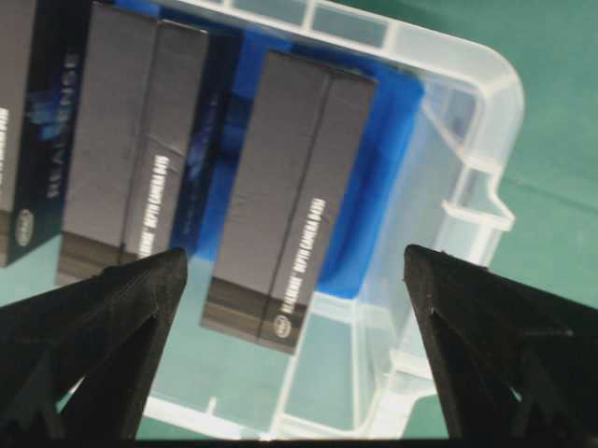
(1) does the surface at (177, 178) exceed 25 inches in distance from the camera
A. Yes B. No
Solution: B
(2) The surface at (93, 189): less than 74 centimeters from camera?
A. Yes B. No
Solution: A
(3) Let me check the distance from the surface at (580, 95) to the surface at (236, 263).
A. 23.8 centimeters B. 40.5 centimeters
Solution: A
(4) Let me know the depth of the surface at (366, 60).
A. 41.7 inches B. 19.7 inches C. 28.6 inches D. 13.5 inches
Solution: D
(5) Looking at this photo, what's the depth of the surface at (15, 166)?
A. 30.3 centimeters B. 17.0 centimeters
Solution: A
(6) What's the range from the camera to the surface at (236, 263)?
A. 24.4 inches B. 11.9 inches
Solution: B
